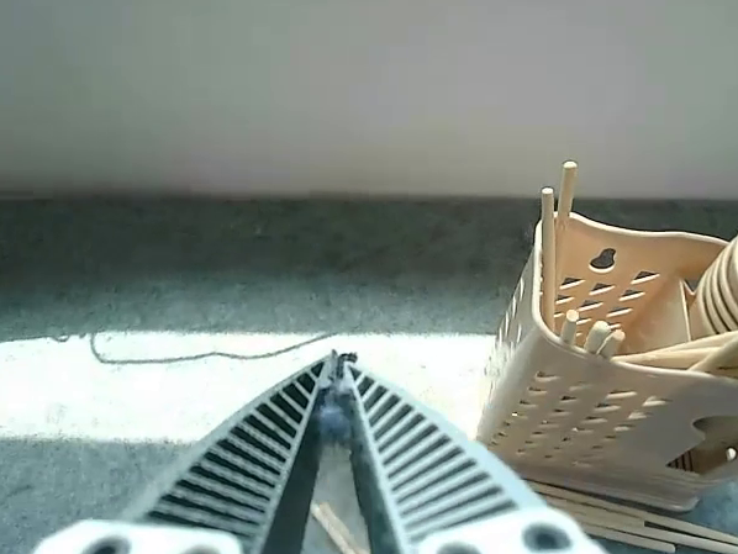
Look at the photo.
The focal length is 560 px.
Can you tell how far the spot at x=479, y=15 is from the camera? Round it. 14 inches
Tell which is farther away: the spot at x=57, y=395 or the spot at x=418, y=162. The spot at x=418, y=162
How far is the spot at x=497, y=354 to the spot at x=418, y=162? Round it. 7 inches
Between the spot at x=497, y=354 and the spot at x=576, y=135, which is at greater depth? The spot at x=576, y=135
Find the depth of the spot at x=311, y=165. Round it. 18 inches
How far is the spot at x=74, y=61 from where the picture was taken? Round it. 14 inches
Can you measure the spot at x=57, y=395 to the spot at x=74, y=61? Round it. 9 inches
